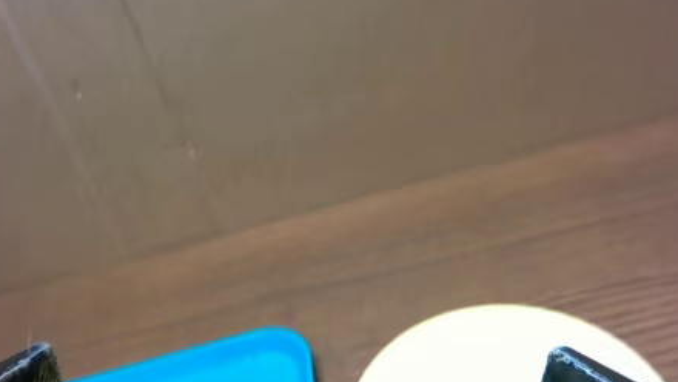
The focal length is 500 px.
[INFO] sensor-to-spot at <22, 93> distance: 571 mm
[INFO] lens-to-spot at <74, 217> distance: 644 mm
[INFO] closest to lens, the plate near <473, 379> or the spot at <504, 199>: The plate near <473, 379>
